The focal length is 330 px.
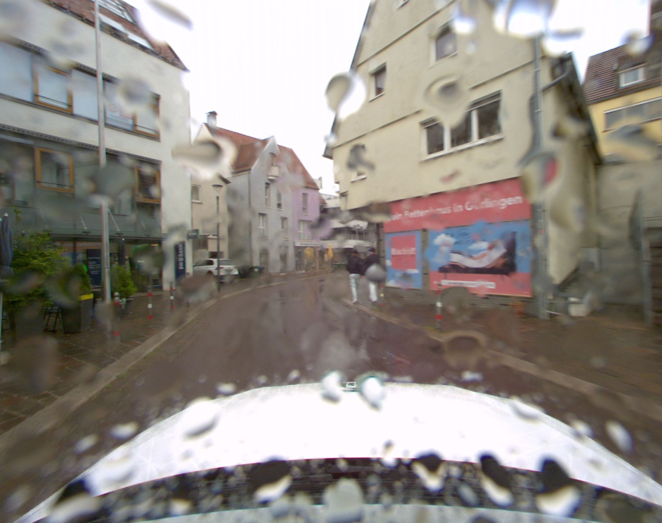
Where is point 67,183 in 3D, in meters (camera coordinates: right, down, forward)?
(-10.12, -2.98, 13.36)

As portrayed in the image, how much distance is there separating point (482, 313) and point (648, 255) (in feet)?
11.6

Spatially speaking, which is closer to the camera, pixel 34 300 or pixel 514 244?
pixel 34 300

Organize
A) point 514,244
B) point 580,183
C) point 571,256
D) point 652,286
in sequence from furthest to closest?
1. point 580,183
2. point 571,256
3. point 514,244
4. point 652,286

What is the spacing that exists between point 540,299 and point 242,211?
25918 mm

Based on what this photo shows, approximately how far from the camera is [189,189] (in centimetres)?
1731

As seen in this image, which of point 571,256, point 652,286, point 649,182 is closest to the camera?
point 652,286

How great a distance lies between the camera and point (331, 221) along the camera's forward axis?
188 ft

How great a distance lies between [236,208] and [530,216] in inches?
1025

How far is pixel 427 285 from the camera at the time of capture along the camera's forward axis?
988cm

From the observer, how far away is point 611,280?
368 inches

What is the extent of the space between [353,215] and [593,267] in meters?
7.95

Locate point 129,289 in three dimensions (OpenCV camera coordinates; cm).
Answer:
(-561, 77, 965)

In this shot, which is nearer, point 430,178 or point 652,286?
point 652,286

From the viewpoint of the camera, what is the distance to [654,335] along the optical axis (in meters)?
5.10

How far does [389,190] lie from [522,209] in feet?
14.1

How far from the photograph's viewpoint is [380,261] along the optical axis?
1121cm

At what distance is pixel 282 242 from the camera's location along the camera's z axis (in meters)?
32.3

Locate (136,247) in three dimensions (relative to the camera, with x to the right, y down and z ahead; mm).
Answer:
(-10457, -790, 18569)

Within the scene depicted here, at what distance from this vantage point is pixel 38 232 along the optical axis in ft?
20.1

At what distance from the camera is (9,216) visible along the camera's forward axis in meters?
4.40

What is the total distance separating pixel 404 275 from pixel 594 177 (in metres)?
11.6

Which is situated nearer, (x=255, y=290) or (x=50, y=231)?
(x=50, y=231)
